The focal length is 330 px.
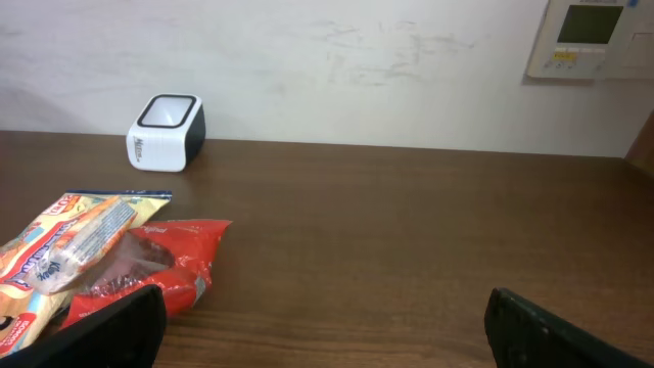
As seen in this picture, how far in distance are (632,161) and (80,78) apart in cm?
104.0

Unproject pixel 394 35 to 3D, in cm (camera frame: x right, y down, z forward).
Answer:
(11.7, -24.4, 54.6)

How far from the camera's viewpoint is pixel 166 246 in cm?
30.5

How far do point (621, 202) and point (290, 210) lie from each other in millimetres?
487

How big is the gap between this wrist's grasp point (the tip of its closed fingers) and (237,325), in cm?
21.9

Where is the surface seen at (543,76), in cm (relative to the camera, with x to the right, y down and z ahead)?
(38.4, -18.7, 57.6)

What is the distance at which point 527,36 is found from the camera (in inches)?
21.49

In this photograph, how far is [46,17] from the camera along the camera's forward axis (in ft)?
1.77

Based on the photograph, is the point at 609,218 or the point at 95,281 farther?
the point at 609,218

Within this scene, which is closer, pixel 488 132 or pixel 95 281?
pixel 95 281

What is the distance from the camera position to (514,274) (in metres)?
0.35

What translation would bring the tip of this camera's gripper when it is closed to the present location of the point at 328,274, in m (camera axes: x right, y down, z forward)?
(0.005, 0.058, 0.242)

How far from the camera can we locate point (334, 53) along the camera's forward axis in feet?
1.84

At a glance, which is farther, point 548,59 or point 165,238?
point 548,59

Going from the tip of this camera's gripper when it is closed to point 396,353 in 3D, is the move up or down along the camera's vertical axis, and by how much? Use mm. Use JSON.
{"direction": "down", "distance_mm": 102}

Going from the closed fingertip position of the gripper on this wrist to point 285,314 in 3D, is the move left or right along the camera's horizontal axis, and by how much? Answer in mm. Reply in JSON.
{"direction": "left", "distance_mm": 34}

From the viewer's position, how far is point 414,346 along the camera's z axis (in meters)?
0.27

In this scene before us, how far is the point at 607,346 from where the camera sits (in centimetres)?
6.2

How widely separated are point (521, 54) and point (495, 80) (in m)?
0.06

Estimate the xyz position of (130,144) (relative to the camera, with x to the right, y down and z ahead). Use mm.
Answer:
(-290, -57, 493)

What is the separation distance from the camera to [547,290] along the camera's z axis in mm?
329

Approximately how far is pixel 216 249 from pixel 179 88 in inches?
15.14

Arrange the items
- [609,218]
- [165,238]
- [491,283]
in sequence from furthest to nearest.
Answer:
[609,218]
[491,283]
[165,238]

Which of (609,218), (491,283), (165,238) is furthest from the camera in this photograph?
(609,218)

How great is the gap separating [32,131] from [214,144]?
356mm

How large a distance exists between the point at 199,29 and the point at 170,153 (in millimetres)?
217

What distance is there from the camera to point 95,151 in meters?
0.56
